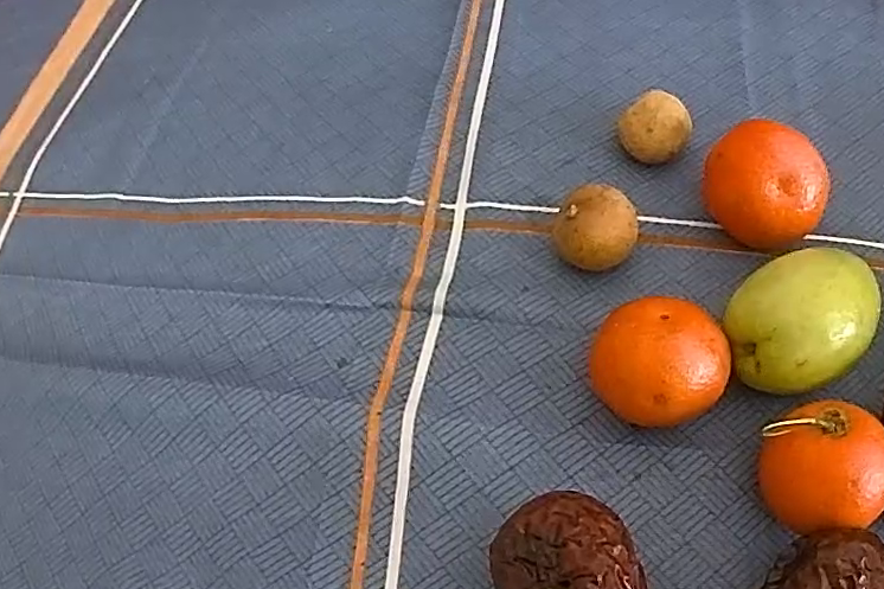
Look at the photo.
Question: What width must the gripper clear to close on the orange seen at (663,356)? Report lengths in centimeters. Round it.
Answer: The orange seen at (663,356): about 4 centimeters.

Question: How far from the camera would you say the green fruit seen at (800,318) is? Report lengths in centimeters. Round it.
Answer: I'd estimate 17 centimeters.

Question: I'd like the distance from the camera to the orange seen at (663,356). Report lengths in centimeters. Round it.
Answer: The orange seen at (663,356) sits about 17 centimeters away.

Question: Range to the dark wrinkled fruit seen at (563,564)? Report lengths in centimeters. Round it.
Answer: Approximately 16 centimeters.

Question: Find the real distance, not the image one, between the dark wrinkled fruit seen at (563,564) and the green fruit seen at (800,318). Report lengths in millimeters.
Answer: About 86 millimeters apart.

